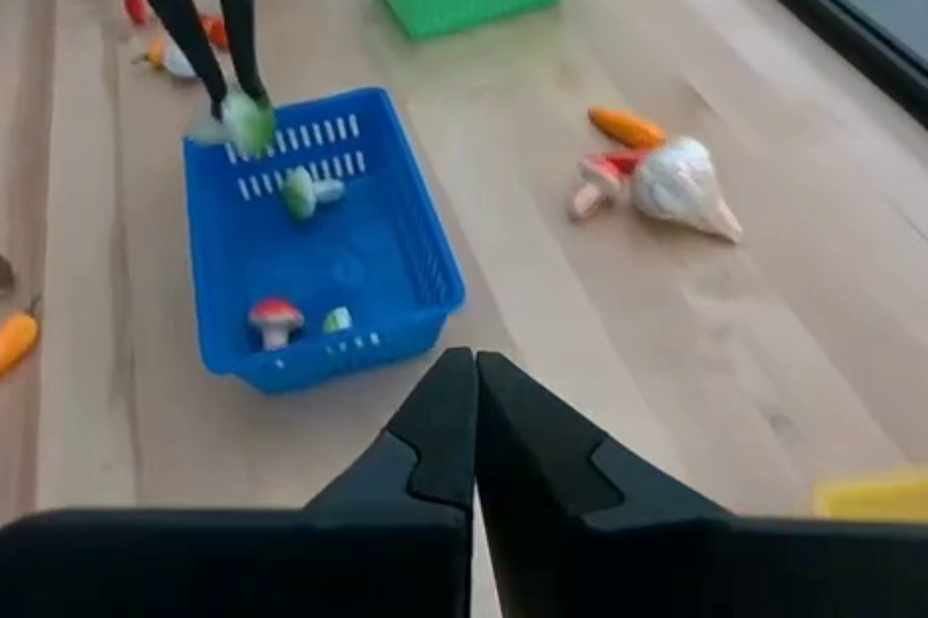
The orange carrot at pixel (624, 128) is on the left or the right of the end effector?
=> Right
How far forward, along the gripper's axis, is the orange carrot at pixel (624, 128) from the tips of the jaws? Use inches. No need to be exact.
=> 12 in
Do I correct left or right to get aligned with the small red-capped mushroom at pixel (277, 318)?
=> Left
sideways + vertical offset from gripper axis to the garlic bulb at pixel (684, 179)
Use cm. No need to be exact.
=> 13 cm to the right, 2 cm down
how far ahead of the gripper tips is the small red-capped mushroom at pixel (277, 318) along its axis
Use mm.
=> 185 mm
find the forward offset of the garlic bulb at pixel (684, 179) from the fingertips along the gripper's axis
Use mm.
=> 234 mm
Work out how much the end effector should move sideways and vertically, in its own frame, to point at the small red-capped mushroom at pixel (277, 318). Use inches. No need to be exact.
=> 3 in to the left, 3 in down
